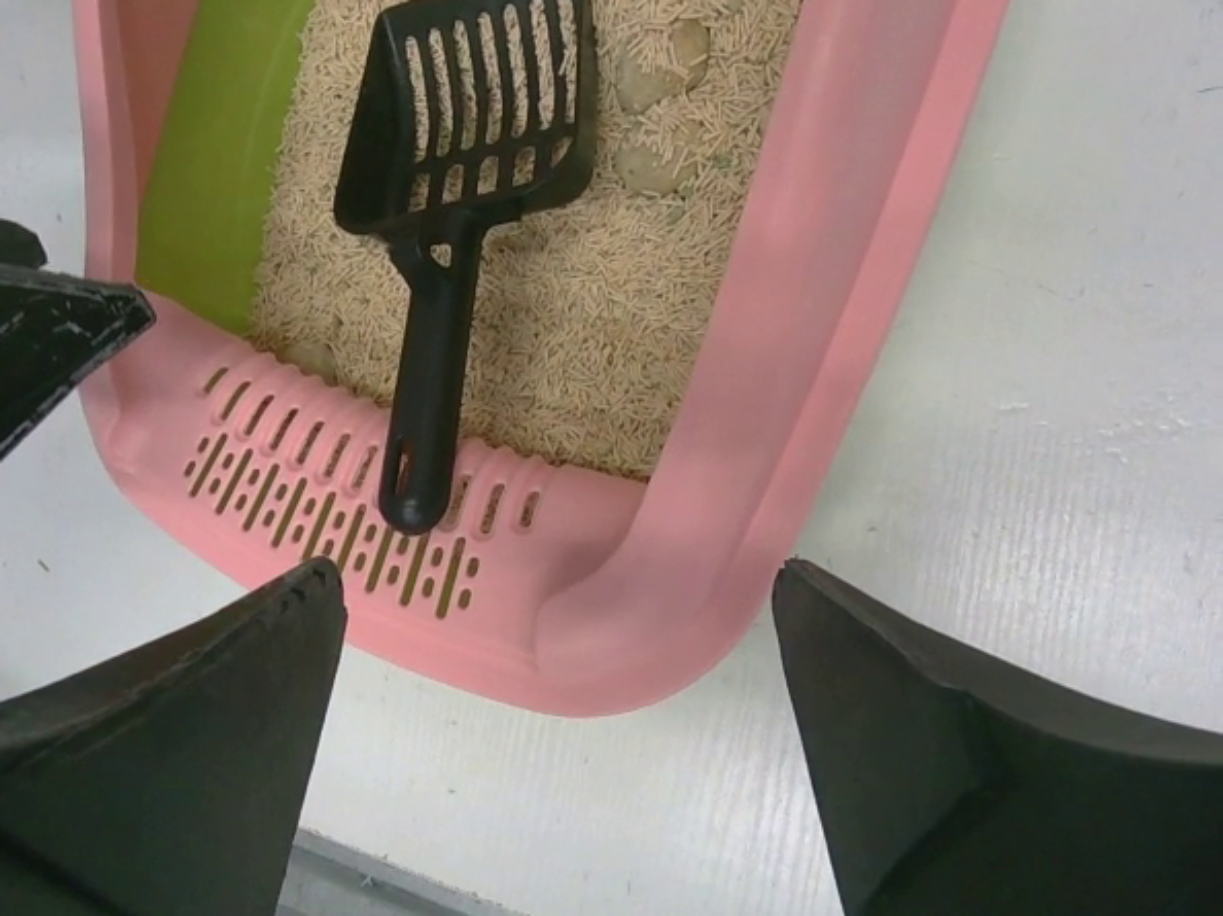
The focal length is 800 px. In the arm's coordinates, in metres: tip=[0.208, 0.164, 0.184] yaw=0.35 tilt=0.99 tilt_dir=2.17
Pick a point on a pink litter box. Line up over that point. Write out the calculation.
Pink litter box: at (571, 589)
Where the gripper would land: (659, 561)
Offset right in the picture ≈ -0.026 m
Offset up in the picture ≈ -0.009 m
Picture right, in the arm's axes = (cos(yaw), sin(yaw)) = (cos(0.35), sin(0.35)) = (0.939, 0.343)
Picture up, in the arm's axes = (-sin(yaw), cos(yaw)) = (-0.343, 0.939)
Move = offset right × picture right + offset up × picture up = -0.026 × (0.939, 0.343) + (-0.009) × (-0.343, 0.939) = (-0.021, -0.017) m
Target = tip + move = (0.208, 0.164) + (-0.021, -0.017) = (0.187, 0.147) m
Distance to move = √((-0.021)² + (-0.017)²) = 0.027 m
Lined up before moving (within 0.02 m)? 0.027 ≥ 0.02, so no
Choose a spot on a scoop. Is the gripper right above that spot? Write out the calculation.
Scoop: at (474, 114)
Where the gripper would land: (659, 561)
Offset right in the picture ≈ -0.087 m
Offset up in the picture ≈ 0.171 m
Picture right, in the arm's axes = (cos(yaw), sin(yaw)) = (cos(0.35), sin(0.35)) = (0.939, 0.343)
Picture up, in the arm's axes = (-sin(yaw), cos(yaw)) = (-0.343, 0.939)
Move = offset right × picture right + offset up × picture up = -0.087 × (0.939, 0.343) + 0.171 × (-0.343, 0.939) = (-0.140, 0.131) m
Target = tip + move = (0.208, 0.164) + (-0.140, 0.131) = (0.068, 0.295) m
Distance to move = √((-0.140)² + 0.131²) = 0.192 m
Lined up (within 0.02 m)? 0.192 ≥ 0.02, so no
